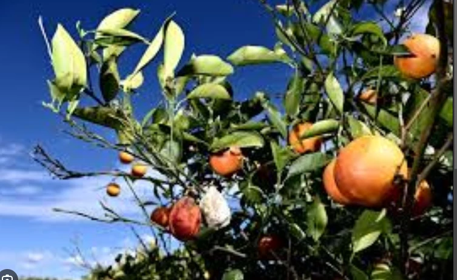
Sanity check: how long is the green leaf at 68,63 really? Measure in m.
about 0.09 metres

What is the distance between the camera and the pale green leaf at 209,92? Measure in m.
about 1.70 metres

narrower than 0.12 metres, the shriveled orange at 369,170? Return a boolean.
true

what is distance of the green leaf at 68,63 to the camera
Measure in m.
about 1.40 metres

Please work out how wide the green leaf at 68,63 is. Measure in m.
about 0.04 metres

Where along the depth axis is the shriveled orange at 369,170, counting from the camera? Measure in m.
about 1.21 metres

